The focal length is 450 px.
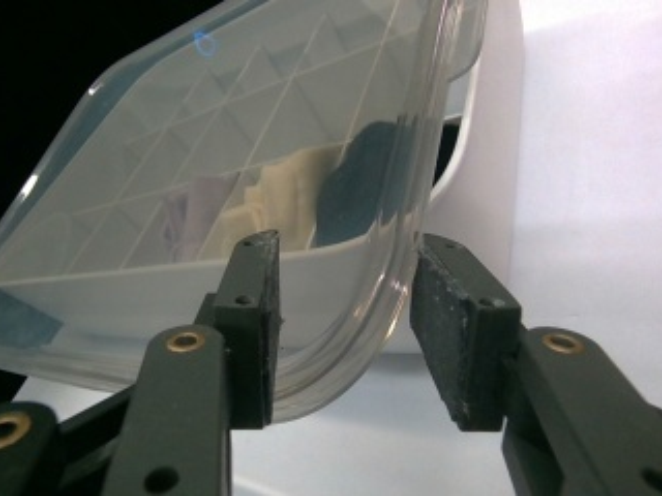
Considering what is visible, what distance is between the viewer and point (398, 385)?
17.7 cm

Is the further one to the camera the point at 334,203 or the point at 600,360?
the point at 334,203

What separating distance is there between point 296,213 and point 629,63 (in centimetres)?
18.4

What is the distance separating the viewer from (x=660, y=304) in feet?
0.491

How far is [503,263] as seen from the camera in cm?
17.7

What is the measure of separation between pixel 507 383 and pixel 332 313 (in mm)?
69

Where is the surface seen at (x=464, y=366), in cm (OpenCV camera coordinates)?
(2.2, 2.0, 7.5)

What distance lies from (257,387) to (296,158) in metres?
0.112

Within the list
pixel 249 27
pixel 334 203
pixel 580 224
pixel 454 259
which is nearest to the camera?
pixel 454 259

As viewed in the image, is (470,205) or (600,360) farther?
(470,205)

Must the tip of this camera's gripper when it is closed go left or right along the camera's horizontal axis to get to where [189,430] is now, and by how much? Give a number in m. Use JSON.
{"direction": "left", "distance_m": 0.021}

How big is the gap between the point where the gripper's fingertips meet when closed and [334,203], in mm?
54

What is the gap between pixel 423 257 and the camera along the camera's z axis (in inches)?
3.69

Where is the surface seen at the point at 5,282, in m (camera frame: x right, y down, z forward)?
(-0.194, 0.020, 0.257)

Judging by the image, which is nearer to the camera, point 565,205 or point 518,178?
point 565,205

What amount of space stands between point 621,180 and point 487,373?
5.92 inches

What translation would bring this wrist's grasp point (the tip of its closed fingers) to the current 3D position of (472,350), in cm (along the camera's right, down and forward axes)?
(1.9, 1.0, -3.9)

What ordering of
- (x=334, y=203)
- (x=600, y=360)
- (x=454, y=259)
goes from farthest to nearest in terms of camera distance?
1. (x=334, y=203)
2. (x=454, y=259)
3. (x=600, y=360)

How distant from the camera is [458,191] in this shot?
10.7cm

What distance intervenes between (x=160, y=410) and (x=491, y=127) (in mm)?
149

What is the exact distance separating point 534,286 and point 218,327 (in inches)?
5.54

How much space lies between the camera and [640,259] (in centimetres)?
16.2

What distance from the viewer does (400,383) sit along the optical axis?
0.177 meters

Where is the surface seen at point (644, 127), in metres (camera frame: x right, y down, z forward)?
(0.133, -0.051, 0.195)

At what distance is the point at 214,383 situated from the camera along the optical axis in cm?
6.0

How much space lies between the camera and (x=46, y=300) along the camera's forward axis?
0.252m

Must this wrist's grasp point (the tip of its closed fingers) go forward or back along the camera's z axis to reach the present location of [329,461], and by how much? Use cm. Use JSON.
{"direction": "forward", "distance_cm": 5.9}
